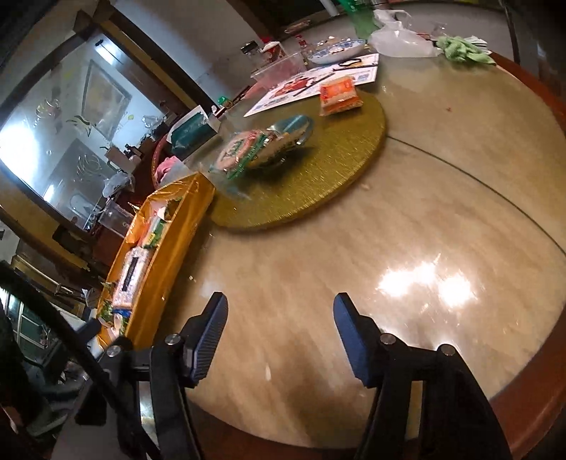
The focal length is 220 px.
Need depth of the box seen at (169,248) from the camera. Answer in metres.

0.251 m

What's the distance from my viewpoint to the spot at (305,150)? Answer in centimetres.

26.8 cm

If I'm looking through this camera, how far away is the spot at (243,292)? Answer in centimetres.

23.0 cm

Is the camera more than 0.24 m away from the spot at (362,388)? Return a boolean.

False

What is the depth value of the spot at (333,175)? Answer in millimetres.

221 mm

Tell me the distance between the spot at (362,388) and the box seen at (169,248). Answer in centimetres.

25.6 cm

